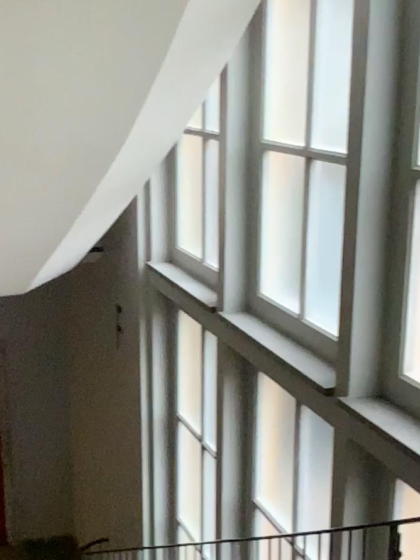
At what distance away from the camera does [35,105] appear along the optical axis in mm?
4575

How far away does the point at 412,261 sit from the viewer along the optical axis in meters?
4.19

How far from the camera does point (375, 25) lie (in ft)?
13.2

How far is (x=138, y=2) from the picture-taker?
392 cm

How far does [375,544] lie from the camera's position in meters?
3.66

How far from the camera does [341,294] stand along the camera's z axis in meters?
4.25

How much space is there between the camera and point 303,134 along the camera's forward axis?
4.35 meters

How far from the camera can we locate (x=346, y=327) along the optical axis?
14.0ft
